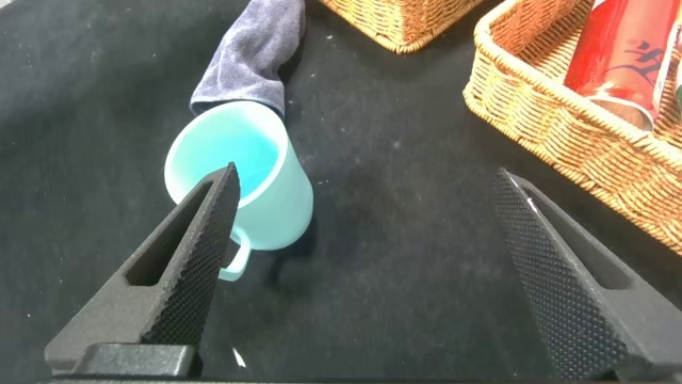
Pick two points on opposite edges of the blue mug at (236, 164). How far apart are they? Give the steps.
Actual size ≈ 10.8 cm
Edges: (183, 129), (311, 214)
Size in pixels = √((311 - 183)² + (214 - 129)²) = 154 px
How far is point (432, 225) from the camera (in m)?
0.261
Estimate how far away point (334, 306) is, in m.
0.251
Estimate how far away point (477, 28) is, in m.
0.251
